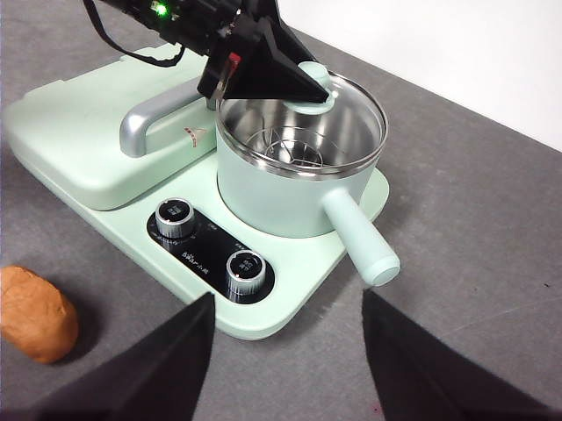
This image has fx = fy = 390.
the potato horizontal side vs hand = left
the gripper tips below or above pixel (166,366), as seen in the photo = above
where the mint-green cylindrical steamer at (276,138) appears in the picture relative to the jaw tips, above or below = above
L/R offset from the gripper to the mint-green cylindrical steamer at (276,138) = left 1.2cm
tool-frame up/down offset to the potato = down 11.7cm
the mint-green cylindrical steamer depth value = 39.9cm
